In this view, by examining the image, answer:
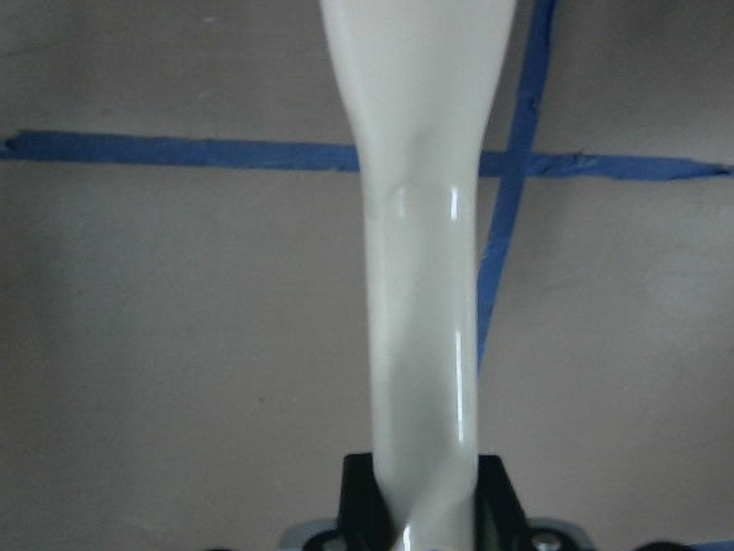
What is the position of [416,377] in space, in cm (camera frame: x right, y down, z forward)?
(1.0, 2.1, 12.9)

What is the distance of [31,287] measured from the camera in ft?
0.749

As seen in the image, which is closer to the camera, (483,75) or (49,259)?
(483,75)

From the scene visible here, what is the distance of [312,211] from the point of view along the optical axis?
9.12 inches

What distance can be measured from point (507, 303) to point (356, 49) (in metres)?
0.179

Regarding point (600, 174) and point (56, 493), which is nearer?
point (600, 174)

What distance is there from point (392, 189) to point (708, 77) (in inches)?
7.10

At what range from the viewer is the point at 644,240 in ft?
0.860

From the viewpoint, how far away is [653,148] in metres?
0.242

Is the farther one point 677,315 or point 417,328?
point 677,315

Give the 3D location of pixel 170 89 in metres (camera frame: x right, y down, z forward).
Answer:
(-0.065, -0.061, 0.204)

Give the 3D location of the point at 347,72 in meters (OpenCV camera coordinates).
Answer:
(-0.004, -0.036, 0.109)

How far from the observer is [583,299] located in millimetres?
271

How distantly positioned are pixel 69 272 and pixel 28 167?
41mm

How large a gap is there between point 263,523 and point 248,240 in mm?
154

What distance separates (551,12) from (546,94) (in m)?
0.028

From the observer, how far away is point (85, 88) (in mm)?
200

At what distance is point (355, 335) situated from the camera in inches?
10.27

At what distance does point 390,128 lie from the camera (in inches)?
4.32

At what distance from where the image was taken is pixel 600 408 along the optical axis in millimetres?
305

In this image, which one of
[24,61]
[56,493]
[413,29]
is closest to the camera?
[413,29]

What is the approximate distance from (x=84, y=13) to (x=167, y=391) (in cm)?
14.7

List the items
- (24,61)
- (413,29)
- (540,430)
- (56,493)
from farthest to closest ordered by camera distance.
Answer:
(540,430) > (56,493) > (24,61) > (413,29)
